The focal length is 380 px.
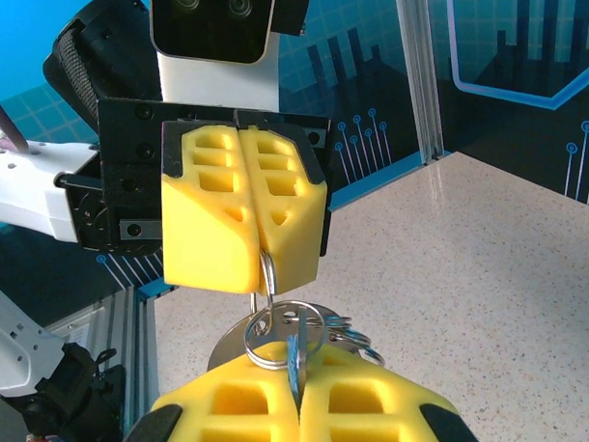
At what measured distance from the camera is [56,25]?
0.565 metres

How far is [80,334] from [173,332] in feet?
0.705

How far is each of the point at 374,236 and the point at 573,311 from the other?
307 millimetres

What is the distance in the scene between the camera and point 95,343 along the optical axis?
0.673m

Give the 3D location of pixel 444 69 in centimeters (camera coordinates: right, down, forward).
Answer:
(29.8, -30.0, 74.6)

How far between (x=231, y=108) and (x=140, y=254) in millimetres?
84

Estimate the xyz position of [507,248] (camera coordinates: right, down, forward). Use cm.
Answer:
(31.5, 4.1, 55.5)

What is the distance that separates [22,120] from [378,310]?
633mm

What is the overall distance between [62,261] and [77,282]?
0.182ft

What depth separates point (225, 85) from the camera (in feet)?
0.537

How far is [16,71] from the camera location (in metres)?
0.574

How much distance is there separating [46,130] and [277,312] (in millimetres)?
684

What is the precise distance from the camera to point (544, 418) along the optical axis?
1.209 feet

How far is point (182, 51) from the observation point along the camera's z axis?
5.60 inches

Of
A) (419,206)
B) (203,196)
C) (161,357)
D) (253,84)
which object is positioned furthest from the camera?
(419,206)

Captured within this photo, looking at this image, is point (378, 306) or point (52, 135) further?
point (52, 135)

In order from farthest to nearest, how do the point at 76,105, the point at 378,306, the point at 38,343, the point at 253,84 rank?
the point at 378,306, the point at 38,343, the point at 76,105, the point at 253,84

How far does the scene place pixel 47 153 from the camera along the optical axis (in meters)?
0.269

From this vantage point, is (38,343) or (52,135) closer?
(38,343)

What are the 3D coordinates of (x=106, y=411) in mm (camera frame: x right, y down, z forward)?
(-250, 254, 496)

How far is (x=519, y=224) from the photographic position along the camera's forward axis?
0.587 meters

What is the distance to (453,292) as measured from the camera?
524 millimetres

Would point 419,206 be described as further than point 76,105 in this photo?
Yes
